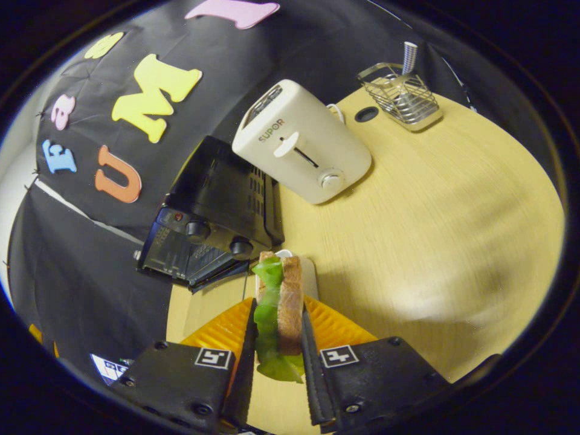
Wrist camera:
**Camera distance of the spot at pixel x=150, y=182 in cm? Use a full sentence.**
The spot at pixel x=150, y=182 sits 68.3 centimetres from the camera.

**What distance separates the spot at pixel x=217, y=192 from the camera in cm? Use a full sentence.**
The distance between the camera and the spot at pixel x=217, y=192 comes out to 26.1 centimetres.

**Camera distance of the spot at pixel x=168, y=345 in cm? Use a full sentence.**
The z-distance from the camera to the spot at pixel x=168, y=345 is 5.5 centimetres.

